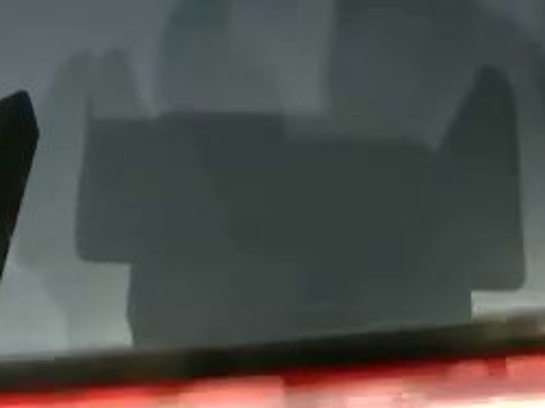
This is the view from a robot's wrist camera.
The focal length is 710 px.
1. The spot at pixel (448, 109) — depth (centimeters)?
16.0
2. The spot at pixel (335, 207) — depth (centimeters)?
16.1
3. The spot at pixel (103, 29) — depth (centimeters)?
16.4
